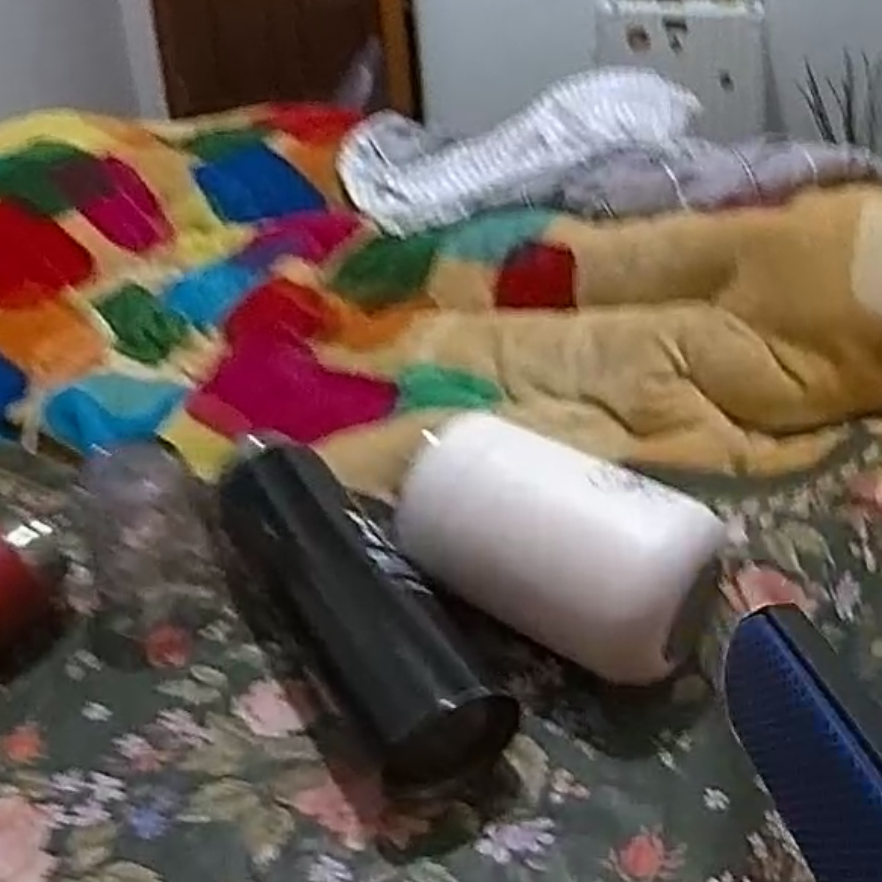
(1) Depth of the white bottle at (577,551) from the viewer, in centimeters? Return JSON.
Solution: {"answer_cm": 35.1}
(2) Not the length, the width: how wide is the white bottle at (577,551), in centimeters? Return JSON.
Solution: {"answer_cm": 7.8}
